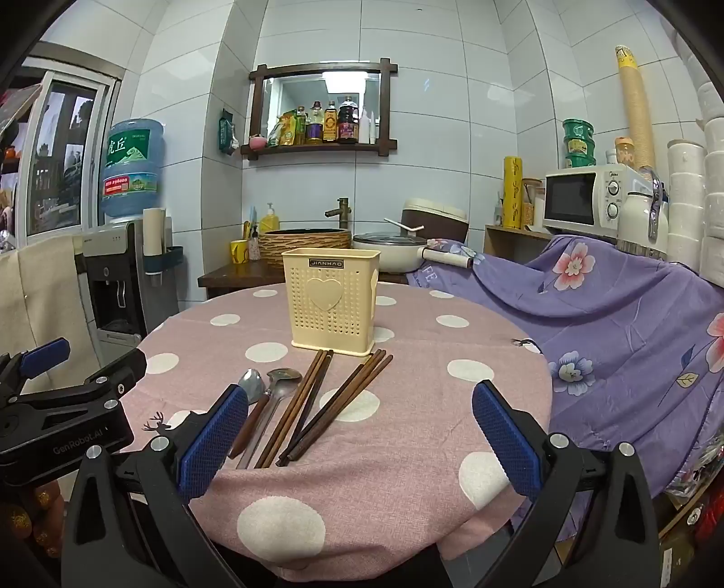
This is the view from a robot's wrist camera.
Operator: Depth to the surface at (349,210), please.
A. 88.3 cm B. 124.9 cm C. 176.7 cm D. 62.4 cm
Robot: B. 124.9 cm
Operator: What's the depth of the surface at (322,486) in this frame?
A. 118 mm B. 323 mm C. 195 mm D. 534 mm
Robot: C. 195 mm
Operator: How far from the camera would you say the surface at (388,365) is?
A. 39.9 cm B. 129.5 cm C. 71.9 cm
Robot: A. 39.9 cm
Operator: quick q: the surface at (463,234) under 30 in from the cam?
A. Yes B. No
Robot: B. No
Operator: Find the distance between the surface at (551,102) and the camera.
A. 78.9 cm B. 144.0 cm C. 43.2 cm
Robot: A. 78.9 cm
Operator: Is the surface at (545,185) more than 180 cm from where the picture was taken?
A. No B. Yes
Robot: A. No
